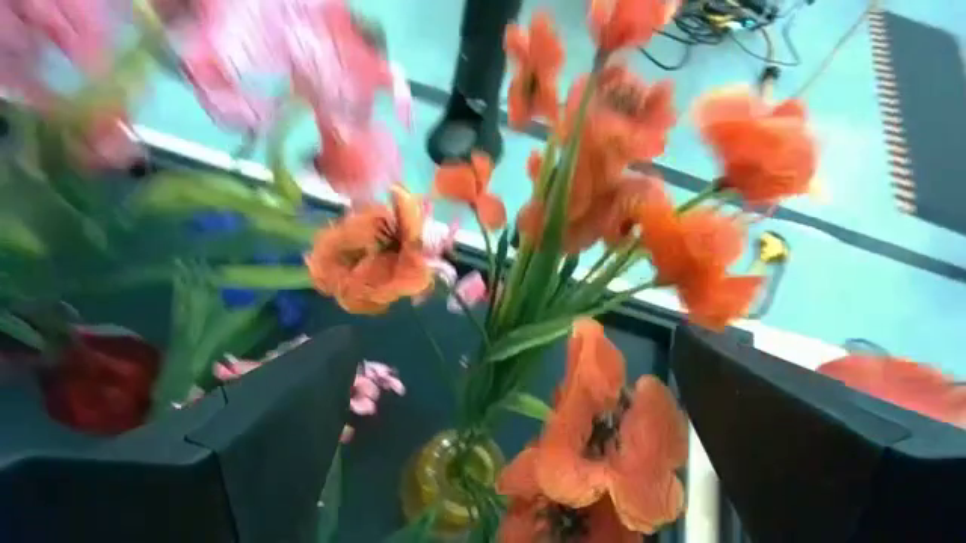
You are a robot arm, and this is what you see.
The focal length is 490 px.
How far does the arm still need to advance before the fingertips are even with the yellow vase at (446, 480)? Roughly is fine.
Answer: 12 centimetres
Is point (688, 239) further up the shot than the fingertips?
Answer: yes
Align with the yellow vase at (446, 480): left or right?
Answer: left
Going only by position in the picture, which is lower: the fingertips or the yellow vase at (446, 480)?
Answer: the yellow vase at (446, 480)
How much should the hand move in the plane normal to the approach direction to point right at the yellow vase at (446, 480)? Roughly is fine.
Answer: left: 3 centimetres, down: 15 centimetres
